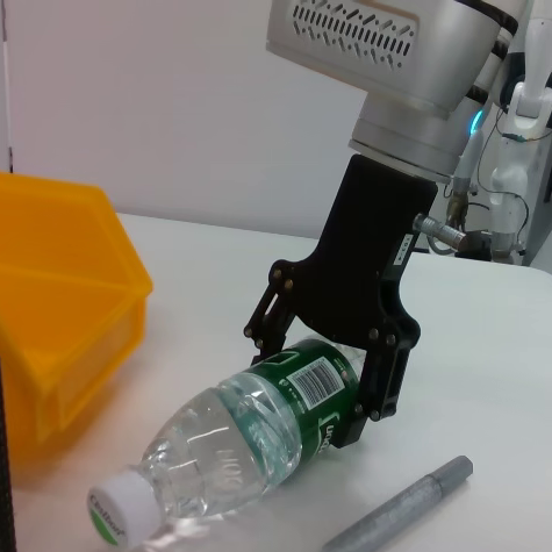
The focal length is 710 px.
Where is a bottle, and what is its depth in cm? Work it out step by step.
Pixel: (241, 438)
Endpoints: (205, 392), (258, 496)
Size in pixels = √((258 - 205)² + (496 - 392)²) = 117 px
Physical size ≈ 5.3 cm
Distance = focal length × physical size / size in pixels = 710 × 5.3 / 117 = 32.2 cm
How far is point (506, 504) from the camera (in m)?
0.388
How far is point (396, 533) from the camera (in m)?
0.352
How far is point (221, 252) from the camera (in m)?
0.698
